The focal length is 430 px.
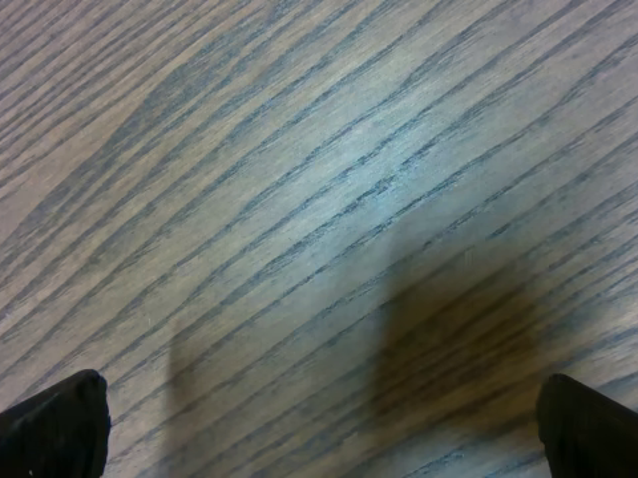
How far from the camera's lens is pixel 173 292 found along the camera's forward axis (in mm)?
130

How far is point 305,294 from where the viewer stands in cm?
12.2

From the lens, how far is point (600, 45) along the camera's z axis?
0.355ft

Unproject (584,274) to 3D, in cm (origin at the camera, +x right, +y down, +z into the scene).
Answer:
(6.7, 0.9, 10.6)

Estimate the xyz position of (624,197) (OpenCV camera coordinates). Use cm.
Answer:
(7.7, -1.1, 10.5)

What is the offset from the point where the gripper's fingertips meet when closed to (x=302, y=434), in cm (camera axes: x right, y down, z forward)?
(-0.7, 2.0, 2.5)

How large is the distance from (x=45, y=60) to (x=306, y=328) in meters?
0.123

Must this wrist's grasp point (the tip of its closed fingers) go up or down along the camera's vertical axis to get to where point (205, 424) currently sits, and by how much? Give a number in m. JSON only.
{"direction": "down", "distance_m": 0.019}

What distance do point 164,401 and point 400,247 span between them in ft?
0.273

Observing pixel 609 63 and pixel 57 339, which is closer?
pixel 609 63

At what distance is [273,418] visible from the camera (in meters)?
0.122

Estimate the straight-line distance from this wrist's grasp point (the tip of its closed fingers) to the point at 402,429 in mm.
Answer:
32

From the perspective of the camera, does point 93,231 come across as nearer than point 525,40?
No

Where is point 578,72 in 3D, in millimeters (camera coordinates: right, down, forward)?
(68, -43, 109)

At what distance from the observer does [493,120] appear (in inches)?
4.45

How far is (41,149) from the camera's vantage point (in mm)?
143

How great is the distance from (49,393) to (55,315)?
6.8 centimetres

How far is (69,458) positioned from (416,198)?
9.6cm

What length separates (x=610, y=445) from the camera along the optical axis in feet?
0.235

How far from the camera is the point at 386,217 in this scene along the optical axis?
0.118 metres

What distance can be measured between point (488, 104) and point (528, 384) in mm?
74

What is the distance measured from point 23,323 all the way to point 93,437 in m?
0.074

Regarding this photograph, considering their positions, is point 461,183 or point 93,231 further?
point 93,231

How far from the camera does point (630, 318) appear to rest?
104 millimetres

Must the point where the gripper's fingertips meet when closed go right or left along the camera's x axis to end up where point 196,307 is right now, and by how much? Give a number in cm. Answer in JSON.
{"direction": "left", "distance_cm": 3.9}
